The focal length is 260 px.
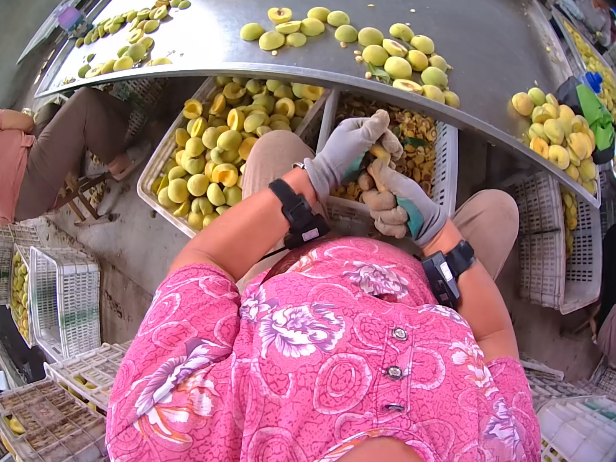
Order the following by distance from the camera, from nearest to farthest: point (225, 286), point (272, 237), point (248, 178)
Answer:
point (225, 286), point (272, 237), point (248, 178)

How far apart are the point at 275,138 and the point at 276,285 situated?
0.31 meters

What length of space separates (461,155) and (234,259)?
1141mm

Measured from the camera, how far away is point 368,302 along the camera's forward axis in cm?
26.5

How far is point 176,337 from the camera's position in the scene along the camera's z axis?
0.17 metres

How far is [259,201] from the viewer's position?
32.8 centimetres

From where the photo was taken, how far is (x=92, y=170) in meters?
1.01

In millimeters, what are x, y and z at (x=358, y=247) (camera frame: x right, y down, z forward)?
(69, 22, 346)

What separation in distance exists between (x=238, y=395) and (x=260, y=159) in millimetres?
397

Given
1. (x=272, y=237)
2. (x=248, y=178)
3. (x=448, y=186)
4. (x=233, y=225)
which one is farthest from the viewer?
(x=448, y=186)

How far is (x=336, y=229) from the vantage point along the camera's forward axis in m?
0.86

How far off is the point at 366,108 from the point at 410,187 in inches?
21.21

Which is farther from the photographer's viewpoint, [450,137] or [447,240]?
[450,137]

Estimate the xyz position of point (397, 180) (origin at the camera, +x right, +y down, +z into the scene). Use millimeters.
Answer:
(120, -68, 327)

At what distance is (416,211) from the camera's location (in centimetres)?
32.8

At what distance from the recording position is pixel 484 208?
1.217ft

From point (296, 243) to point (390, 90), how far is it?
0.33 m

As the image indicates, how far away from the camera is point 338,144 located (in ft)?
1.09

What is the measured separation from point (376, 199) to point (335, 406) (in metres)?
0.27

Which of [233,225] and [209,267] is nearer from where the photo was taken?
[209,267]

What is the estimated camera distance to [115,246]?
0.93 meters

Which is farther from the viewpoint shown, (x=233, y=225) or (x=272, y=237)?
(x=272, y=237)

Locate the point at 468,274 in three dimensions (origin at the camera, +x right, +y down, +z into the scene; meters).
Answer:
(0.226, 0.060, 0.308)
